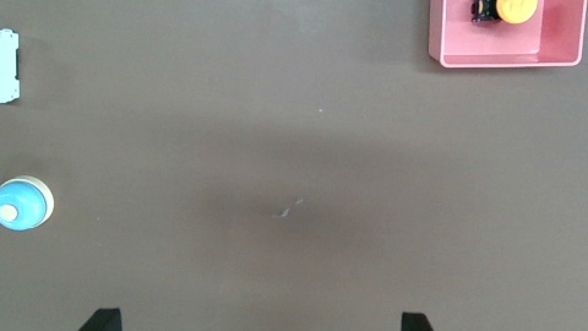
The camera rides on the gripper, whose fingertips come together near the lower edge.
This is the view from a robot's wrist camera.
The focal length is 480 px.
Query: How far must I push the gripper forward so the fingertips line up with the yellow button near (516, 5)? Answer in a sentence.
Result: The approach depth from the fingertips to the yellow button near (516, 5) is about 30.6 cm.
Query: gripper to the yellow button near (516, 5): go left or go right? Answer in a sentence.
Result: In this image, the yellow button near (516, 5) sits on the gripper's right.
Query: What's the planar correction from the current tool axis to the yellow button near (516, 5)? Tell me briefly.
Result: Go 22.3 cm to the right and 16.5 cm up.
